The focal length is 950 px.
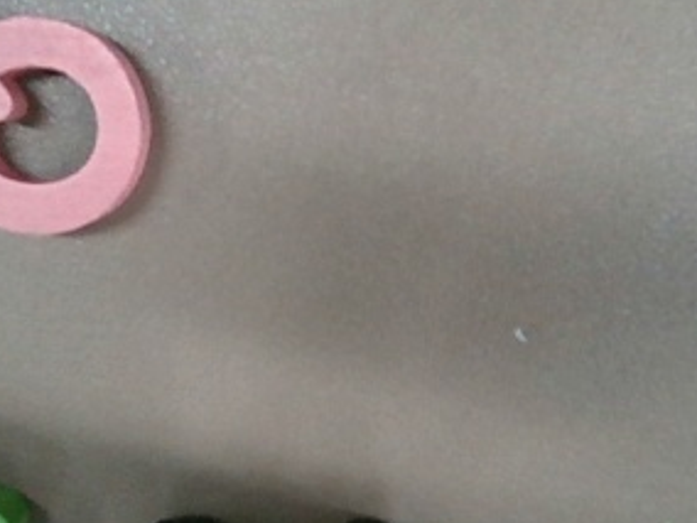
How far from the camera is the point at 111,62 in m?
0.140

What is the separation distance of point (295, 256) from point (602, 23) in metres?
0.059

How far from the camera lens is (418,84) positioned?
0.146m

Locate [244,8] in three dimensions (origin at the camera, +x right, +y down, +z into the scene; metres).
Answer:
(-0.016, -0.039, 0.145)

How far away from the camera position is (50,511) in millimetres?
159

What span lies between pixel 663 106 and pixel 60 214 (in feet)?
0.306

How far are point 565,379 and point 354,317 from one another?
35 mm

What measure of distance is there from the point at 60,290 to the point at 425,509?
6.9cm

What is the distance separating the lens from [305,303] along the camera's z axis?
0.152m

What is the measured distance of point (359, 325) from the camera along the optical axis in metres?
0.152

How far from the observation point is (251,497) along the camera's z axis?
0.517 ft

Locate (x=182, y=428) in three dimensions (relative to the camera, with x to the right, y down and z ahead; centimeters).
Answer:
(-2.7, 2.7, 15.6)

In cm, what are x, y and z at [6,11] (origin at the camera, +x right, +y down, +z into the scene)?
(-5.3, -3.9, 14.6)

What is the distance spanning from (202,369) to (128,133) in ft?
0.131

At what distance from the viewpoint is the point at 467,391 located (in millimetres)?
153

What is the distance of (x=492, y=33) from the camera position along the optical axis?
0.144 m

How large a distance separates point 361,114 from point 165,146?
31 millimetres

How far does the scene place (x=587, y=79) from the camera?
145 mm
